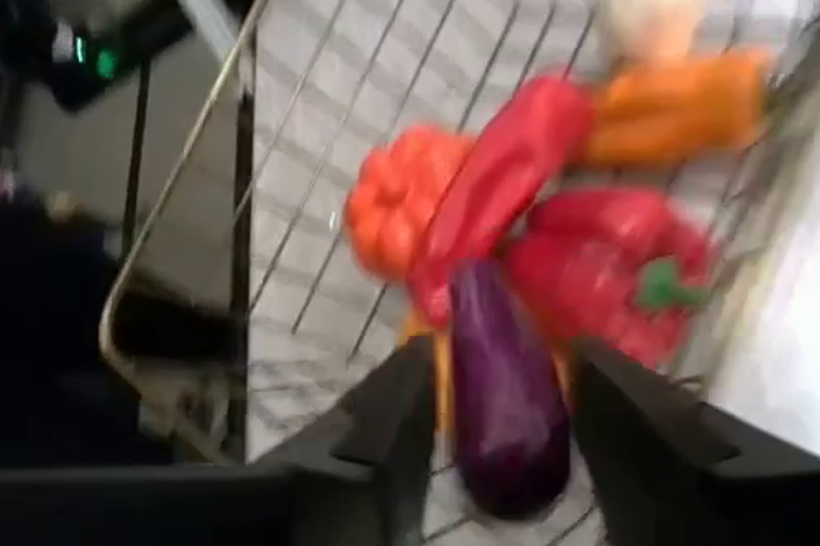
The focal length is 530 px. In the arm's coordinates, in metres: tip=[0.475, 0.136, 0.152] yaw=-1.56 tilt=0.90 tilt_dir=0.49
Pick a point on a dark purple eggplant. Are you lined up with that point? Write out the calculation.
Dark purple eggplant: pixel (504, 386)
Where the gripper would land, going straight down: (500, 357)
Offset right in the picture ≈ 0.004 m
Offset up in the picture ≈ -0.008 m
Picture right, in the arm's axes = (cos(yaw), sin(yaw)) = (cos(-1.56), sin(-1.56)) = (0.011, -1.000)
Picture up, in the arm's axes = (-sin(yaw), cos(yaw)) = (1.000, 0.011)
Move = offset right × picture right + offset up × picture up = 0.004 × (0.011, -1.000) + (-0.008) × (1.000, 0.011) = (-0.008, -0.004) m
Target = tip + move = (0.475, 0.136) + (-0.008, -0.004) = (0.467, 0.132) m
Length of the move = √((-0.008)² + (-0.004)²) = 0.009 m
Lined up (within 0.02 m)? 0.009 < 0.02, so yes
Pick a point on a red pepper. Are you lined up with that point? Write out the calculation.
Red pepper: pixel (610, 264)
Where the gripper would land, going straight down: (500, 357)
Offset right in the picture ≈ 0.007 m
Offset up in the picture ≈ 0.050 m
Picture right, in the arm's axes = (cos(yaw), sin(yaw)) = (cos(-1.56), sin(-1.56)) = (0.011, -1.000)
Picture up, in the arm's axes = (-sin(yaw), cos(yaw)) = (1.000, 0.011)
Move = offset right × picture right + offset up × picture up = 0.007 × (0.011, -1.000) + 0.050 × (1.000, 0.011) = (0.050, -0.006) m
Target = tip + move = (0.475, 0.136) + (0.050, -0.006) = (0.525, 0.130) m
Length of the move = √(0.050² + (-0.006)²) = 0.050 m
Lined up (within 0.02 m)? 0.050 ≥ 0.02, so no
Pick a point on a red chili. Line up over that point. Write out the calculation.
Red chili: pixel (496, 166)
Where the gripper would land, going straight down: (500, 357)
Offset right in the picture ≈ -0.031 m
Offset up in the picture ≈ 0.098 m
Picture right, in the arm's axes = (cos(yaw), sin(yaw)) = (cos(-1.56), sin(-1.56)) = (0.011, -1.000)
Picture up, in the arm's axes = (-sin(yaw), cos(yaw)) = (1.000, 0.011)
Move = offset right × picture right + offset up × picture up = -0.031 × (0.011, -1.000) + 0.098 × (1.000, 0.011) = (0.098, 0.032) m
Target = tip + move = (0.475, 0.136) + (0.098, 0.032) = (0.573, 0.168) m
Length of the move = √(0.098² + 0.032²) = 0.103 m
Lined up to begin with (within 0.02 m)? 0.103 ≥ 0.02, so no
